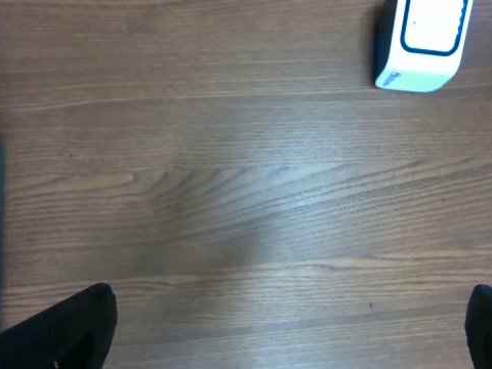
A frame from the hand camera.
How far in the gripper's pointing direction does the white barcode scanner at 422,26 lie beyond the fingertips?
13.7 in or so.

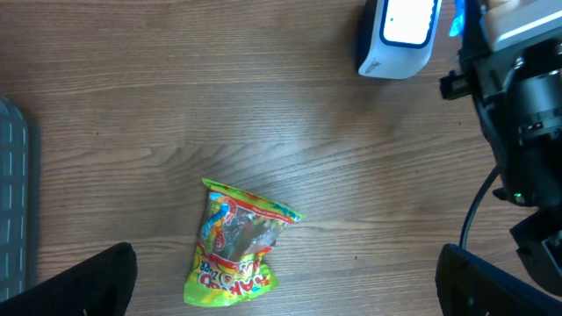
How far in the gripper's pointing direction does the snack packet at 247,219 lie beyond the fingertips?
8.9 in or so.

